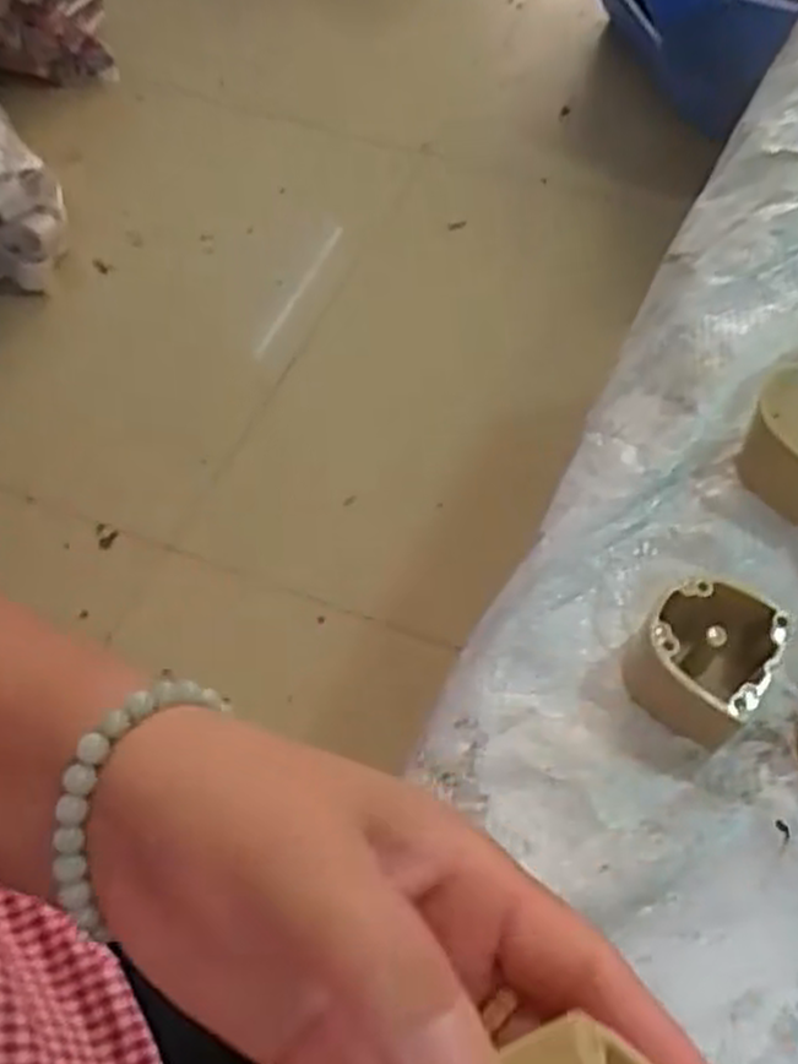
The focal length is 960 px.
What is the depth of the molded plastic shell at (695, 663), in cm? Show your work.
Opposite edges: (748, 590), (660, 723)
True span ≈ 5.6 cm
Apparent span = sqrt((748 - 660)^2 + (723 - 590)^2) = 159 px
Depth = focal length * true span / apparent span = 960 * 5.6 / 159 = 33.8 cm
